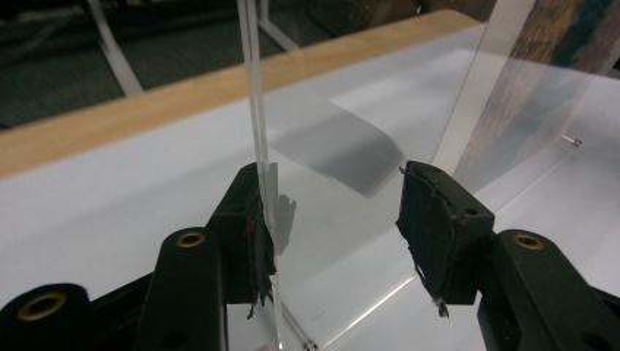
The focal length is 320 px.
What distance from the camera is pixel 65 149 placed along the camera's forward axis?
0.27 m

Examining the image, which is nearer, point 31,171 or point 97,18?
point 31,171

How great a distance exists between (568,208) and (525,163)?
0.05 meters

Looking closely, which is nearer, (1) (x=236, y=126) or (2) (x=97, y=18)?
(1) (x=236, y=126)

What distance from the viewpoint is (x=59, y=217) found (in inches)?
8.26

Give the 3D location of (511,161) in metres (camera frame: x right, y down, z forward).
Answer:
(0.184, -0.013, 0.288)

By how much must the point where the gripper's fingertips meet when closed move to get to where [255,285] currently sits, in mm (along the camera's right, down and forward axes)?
(-24, 27, -28)

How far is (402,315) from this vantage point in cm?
19.0

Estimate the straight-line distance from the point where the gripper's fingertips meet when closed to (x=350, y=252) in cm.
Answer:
11.5

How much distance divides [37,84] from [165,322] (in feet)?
5.40

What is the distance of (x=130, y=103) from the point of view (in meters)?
0.32

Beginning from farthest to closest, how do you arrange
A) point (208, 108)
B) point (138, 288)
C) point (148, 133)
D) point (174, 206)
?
point (208, 108) → point (148, 133) → point (174, 206) → point (138, 288)

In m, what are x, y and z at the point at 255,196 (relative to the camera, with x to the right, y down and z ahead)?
(-0.015, 0.006, 0.085)

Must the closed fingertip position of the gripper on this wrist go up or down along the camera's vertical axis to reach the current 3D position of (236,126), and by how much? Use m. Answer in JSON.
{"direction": "up", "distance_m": 0.046}

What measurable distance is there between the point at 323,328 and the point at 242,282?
121 mm

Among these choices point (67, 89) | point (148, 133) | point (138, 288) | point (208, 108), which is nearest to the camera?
point (138, 288)

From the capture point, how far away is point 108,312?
62 millimetres

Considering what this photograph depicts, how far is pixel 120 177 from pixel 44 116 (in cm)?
124.7

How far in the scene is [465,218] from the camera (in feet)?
0.23

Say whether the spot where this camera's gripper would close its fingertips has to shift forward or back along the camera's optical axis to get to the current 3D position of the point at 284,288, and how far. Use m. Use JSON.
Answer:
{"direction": "forward", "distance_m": 0.082}

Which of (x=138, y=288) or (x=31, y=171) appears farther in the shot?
(x=31, y=171)

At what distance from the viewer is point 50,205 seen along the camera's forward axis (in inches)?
8.47

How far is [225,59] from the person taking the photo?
1504 mm

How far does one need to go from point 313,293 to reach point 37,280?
0.16 m

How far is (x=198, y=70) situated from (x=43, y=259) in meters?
1.37

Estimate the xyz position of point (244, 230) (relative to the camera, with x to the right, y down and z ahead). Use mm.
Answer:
(-15, 13, 75)

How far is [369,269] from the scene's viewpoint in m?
0.21
